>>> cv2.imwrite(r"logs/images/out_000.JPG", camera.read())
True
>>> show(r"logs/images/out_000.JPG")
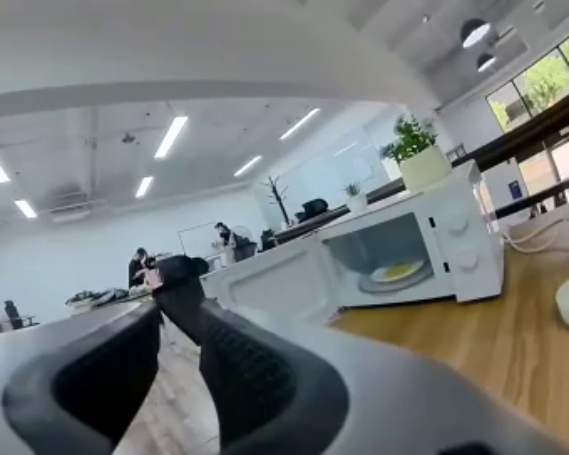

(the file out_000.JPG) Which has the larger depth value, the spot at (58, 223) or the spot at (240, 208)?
The spot at (240, 208)
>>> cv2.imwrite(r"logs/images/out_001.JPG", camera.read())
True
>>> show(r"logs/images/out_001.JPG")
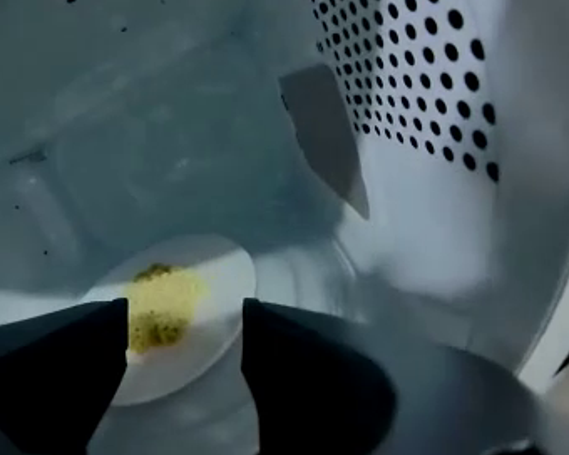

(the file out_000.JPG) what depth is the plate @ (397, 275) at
74 cm
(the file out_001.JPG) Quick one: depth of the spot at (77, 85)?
13 cm
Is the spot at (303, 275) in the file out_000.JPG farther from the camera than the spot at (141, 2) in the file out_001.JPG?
Yep
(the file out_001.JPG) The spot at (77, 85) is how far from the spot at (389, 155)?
22 cm
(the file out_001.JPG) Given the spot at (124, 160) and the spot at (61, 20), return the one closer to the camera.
The spot at (61, 20)
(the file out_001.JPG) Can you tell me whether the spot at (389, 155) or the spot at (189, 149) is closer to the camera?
The spot at (389, 155)
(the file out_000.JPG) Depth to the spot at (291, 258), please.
72 cm
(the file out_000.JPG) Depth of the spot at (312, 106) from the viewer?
466 cm
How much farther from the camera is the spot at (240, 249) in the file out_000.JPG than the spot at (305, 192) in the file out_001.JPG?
476 cm
